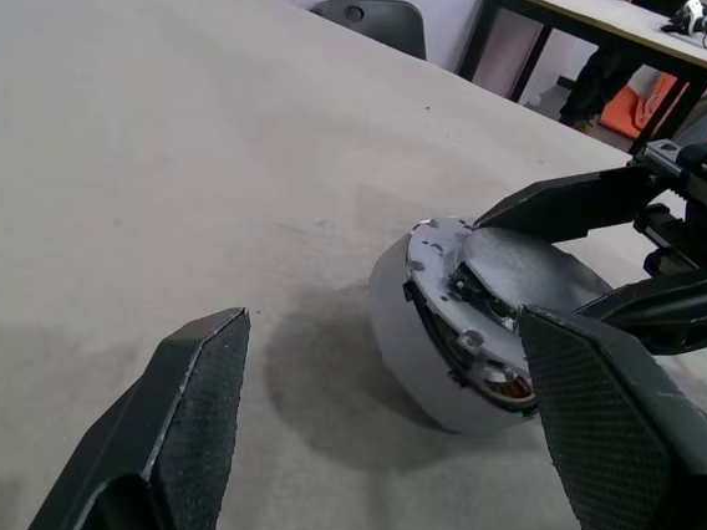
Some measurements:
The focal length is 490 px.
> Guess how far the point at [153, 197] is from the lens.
Approx. 25.4 cm
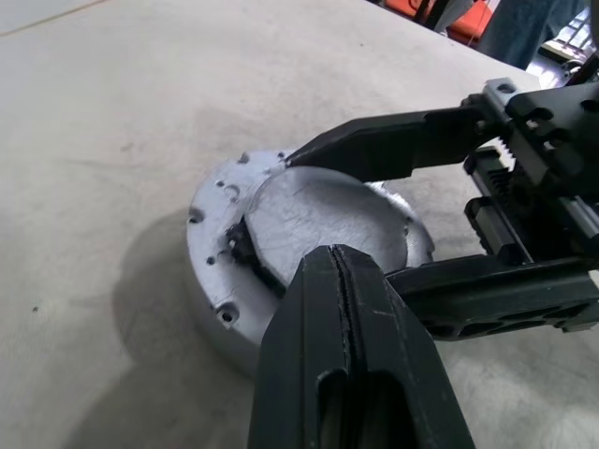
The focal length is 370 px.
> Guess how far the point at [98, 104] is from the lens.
Approx. 17.7 cm
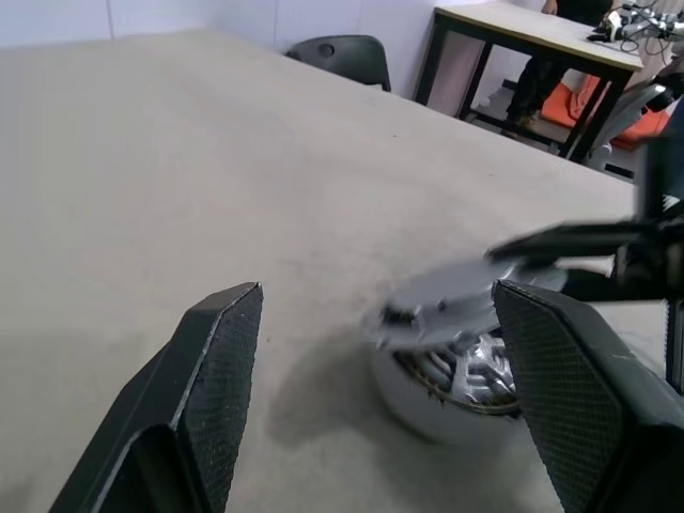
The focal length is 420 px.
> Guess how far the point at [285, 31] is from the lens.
Approx. 85.8 cm
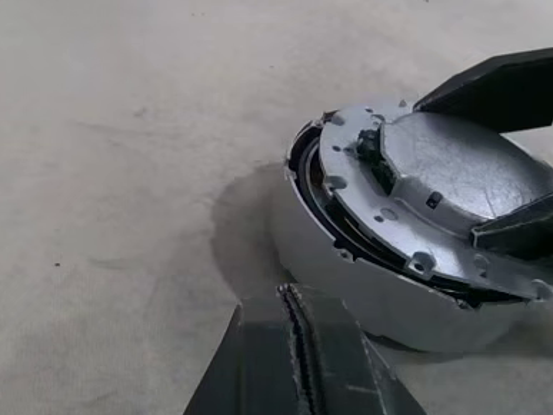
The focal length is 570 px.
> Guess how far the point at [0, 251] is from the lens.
Approx. 14.8 cm
